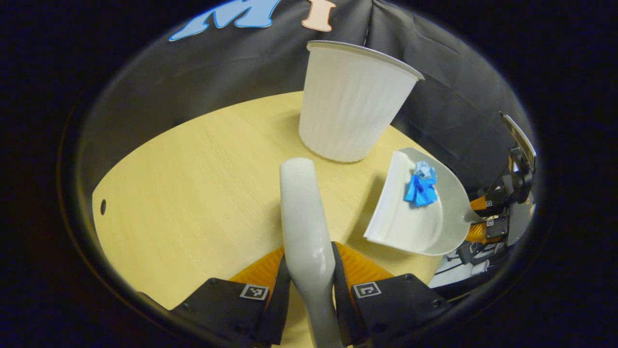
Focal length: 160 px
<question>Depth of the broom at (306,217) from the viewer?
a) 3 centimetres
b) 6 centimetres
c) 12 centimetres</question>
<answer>c</answer>
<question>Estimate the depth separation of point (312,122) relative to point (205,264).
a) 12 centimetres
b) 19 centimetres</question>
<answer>a</answer>
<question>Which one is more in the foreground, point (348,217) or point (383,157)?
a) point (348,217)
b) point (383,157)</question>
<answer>a</answer>
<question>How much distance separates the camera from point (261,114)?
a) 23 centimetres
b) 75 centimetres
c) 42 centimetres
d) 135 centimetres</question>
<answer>c</answer>
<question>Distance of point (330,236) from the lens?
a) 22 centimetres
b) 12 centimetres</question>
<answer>a</answer>
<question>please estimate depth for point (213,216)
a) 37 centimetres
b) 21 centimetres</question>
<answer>b</answer>
